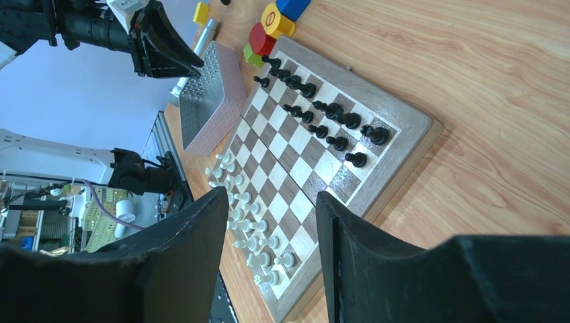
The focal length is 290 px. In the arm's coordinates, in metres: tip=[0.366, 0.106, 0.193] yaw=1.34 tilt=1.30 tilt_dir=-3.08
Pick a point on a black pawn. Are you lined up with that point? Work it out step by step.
Black pawn: pixel (357, 158)
Where the gripper would land if lowered vertically: (414, 218)
Error right in the picture ≈ -0.036 m
Error up in the picture ≈ 0.059 m
Picture right, in the arm's axes = (cos(yaw), sin(yaw)) = (cos(1.34), sin(1.34)) = (0.229, 0.973)
Picture up, in the arm's axes = (-sin(yaw), cos(yaw)) = (-0.973, 0.229)
Move = error right · picture right + error up · picture up = -0.036 · (0.229, 0.973) + 0.059 · (-0.973, 0.229) = (-0.066, -0.022) m
Goal = tip + move = (0.366, 0.106) + (-0.066, -0.022) = (0.300, 0.084) m
Distance to move = √((-0.066)² + (-0.022)²) = 0.070 m
Lined up (within 0.02 m)? 0.070 ≥ 0.02, so no
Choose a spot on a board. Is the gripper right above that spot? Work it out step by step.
Board: pixel (292, 166)
Where the gripper would land if lowered vertically: (414, 218)
Error right in the picture ≈ -0.136 m
Error up in the picture ≈ 0.074 m
Picture right, in the arm's axes = (cos(yaw), sin(yaw)) = (cos(1.34), sin(1.34)) = (0.229, 0.973)
Picture up, in the arm's axes = (-sin(yaw), cos(yaw)) = (-0.973, 0.229)
Move = error right · picture right + error up · picture up = -0.136 · (0.229, 0.973) + 0.074 · (-0.973, 0.229) = (-0.103, -0.115) m
Goal = tip + move = (0.366, 0.106) + (-0.103, -0.115) = (0.263, -0.009) m
Distance to move = √((-0.103)² + (-0.115)²) = 0.154 m
Lined up (within 0.02 m)? 0.154 ≥ 0.02, so no
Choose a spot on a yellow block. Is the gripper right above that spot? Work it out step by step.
Yellow block: pixel (277, 25)
Where the gripper would land if lowered vertically: (414, 218)
Error right in the picture ≈ -0.154 m
Error up in the picture ≈ 0.301 m
Picture right, in the arm's axes = (cos(yaw), sin(yaw)) = (cos(1.34), sin(1.34)) = (0.229, 0.973)
Picture up, in the arm's axes = (-sin(yaw), cos(yaw)) = (-0.973, 0.229)
Move = error right · picture right + error up · picture up = -0.154 · (0.229, 0.973) + 0.301 · (-0.973, 0.229) = (-0.328, -0.081) m
Goal = tip + move = (0.366, 0.106) + (-0.328, -0.081) = (0.038, 0.025) m
Distance to move = √((-0.328)² + (-0.081)²) = 0.338 m
Lined up (within 0.02 m)? 0.338 ≥ 0.02, so no
